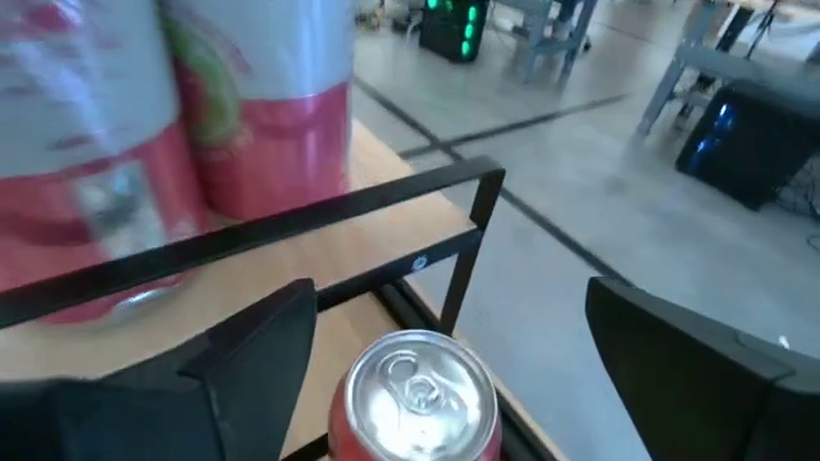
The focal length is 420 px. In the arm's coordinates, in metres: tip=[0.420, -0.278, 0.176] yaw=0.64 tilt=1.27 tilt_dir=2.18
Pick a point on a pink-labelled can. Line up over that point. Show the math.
Pink-labelled can: pixel (414, 407)
Where the gripper would land: (423, 402)
Gap right in the image ≈ -0.003 m
Gap up in the image ≈ -0.002 m
Image right, in the arm's axes = (cos(yaw), sin(yaw)) = (cos(0.64), sin(0.64)) = (0.802, 0.597)
Image up, in the arm's axes = (-sin(yaw), cos(yaw)) = (-0.597, 0.802)
Move = gap right × image right + gap up × image up = -0.003 × (0.802, 0.597) + (-0.002) × (-0.597, 0.802) = (-0.001, -0.003) m
Goal = tip + move = (0.420, -0.278) + (-0.001, -0.003) = (0.419, -0.281) m
Distance to move = √((-0.001)² + (-0.003)²) = 0.003 m
Already lined up (within 0.02 m)? 0.003 < 0.02, so yes
